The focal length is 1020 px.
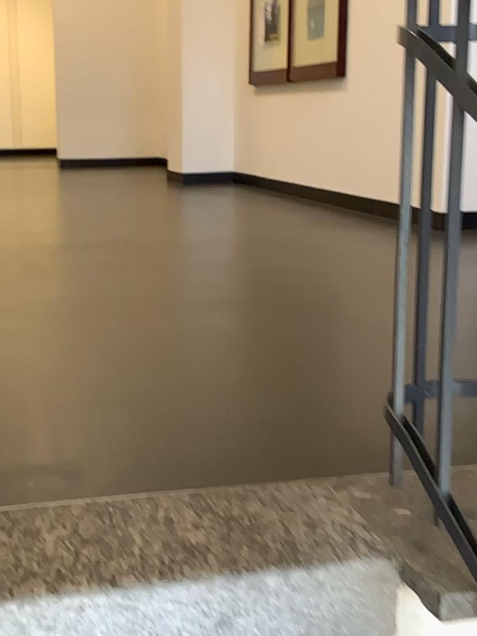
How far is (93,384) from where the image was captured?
2.37 metres

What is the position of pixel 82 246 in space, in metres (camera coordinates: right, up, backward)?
(-0.68, 0.32, -4.46)

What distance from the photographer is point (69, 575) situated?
4.66 feet

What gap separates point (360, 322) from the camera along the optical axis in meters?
3.09

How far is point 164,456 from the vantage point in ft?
6.19

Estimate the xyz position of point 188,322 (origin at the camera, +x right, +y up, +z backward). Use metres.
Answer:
(-0.15, -0.01, -3.05)

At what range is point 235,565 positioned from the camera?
57.5 inches

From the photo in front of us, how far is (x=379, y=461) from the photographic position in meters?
1.90

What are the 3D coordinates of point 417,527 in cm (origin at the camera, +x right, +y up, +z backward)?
(27, -32, -159)

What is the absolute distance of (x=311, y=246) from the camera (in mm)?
4518

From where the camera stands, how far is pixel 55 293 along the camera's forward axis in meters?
3.46

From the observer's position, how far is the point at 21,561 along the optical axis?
1.45m
